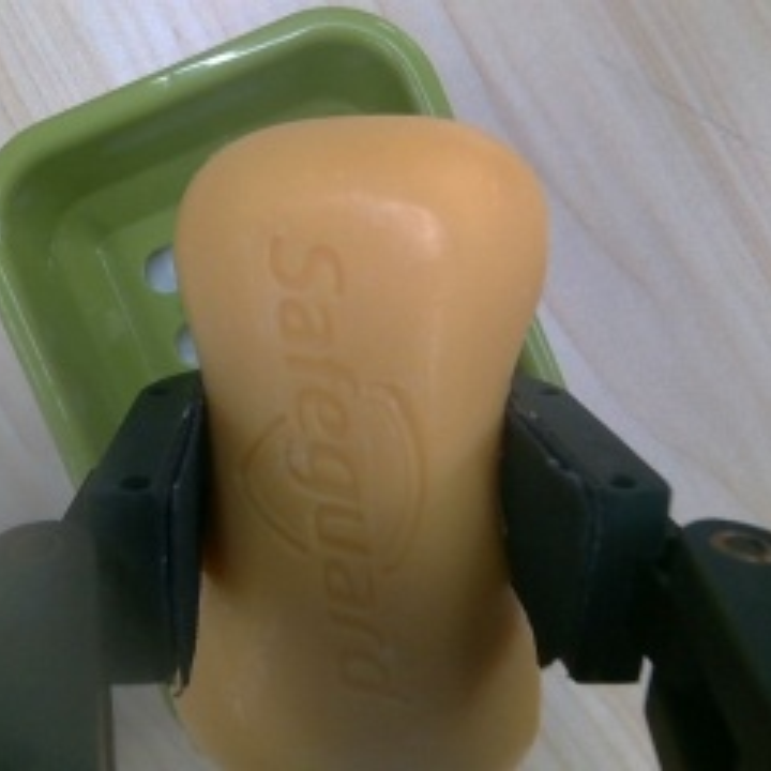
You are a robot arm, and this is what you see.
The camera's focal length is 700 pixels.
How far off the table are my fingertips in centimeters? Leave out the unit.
5.2
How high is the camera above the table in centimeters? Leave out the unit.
16.4
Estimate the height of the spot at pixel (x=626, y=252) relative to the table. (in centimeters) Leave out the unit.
0.0
